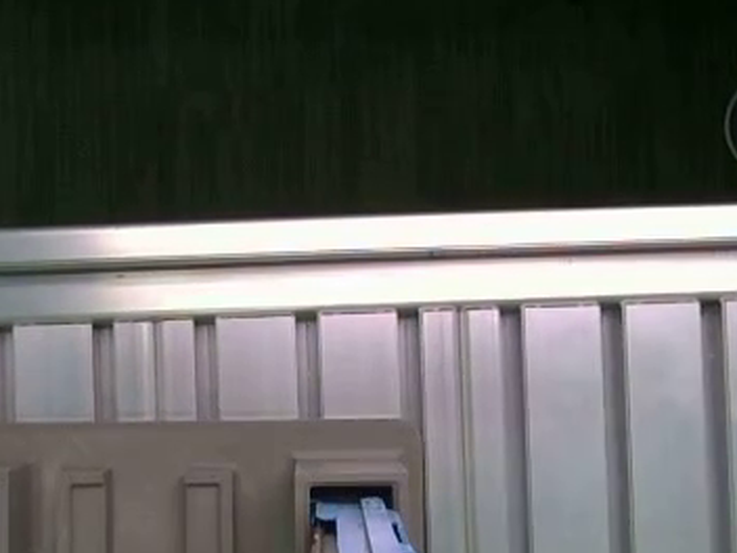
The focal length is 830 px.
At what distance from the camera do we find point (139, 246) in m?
0.322

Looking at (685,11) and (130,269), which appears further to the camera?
(685,11)

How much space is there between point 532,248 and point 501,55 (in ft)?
2.999

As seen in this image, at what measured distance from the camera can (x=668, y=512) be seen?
1.065ft

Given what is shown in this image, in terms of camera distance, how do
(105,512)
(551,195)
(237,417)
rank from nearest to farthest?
(105,512) < (237,417) < (551,195)

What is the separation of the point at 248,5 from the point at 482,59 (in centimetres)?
33.5

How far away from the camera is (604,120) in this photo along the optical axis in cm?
118.7

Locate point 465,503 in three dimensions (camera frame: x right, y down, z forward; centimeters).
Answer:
(3.8, 8.9, 32.1)

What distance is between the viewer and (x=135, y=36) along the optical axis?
1.156 meters

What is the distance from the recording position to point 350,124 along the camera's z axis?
1.160 metres

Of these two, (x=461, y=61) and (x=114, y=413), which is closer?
(x=114, y=413)

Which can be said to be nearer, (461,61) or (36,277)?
(36,277)

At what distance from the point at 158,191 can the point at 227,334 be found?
856 mm

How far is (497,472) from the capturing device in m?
0.322

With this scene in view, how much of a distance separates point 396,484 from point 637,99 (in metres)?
1.027

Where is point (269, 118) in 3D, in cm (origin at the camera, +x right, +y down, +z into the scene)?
(-13.9, -21.6, 115.4)

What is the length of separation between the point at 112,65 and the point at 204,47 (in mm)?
130

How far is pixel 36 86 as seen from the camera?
114.0cm

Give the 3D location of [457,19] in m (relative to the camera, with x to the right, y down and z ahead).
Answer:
(0.122, -0.356, 1.190)

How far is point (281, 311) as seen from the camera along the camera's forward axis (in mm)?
323

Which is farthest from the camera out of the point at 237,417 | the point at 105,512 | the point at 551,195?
the point at 551,195

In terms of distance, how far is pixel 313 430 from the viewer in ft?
1.025

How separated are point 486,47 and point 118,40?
51.2 cm
